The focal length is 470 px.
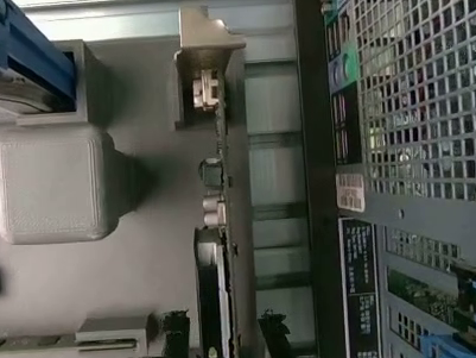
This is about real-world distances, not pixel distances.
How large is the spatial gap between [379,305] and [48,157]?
0.651 ft

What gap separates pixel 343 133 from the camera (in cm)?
23.4

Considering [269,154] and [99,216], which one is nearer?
[99,216]

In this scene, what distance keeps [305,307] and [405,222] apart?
0.106 m

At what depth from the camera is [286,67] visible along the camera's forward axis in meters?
0.261

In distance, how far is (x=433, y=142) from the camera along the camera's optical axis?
0.496 ft

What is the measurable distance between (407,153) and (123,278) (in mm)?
157

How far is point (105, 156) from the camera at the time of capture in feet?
0.387

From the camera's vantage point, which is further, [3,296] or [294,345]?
[294,345]

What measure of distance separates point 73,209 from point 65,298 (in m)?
0.154

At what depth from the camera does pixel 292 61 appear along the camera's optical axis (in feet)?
0.855

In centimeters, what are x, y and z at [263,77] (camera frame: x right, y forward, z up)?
(1.4, 26.0, 5.5)

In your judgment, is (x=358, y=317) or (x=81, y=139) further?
(x=358, y=317)

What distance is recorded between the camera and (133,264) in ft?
0.812

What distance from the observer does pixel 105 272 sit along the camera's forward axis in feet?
0.806

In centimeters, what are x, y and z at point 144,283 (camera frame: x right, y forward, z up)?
(-5.1, 24.8, -5.7)

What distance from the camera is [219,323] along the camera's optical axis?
179mm
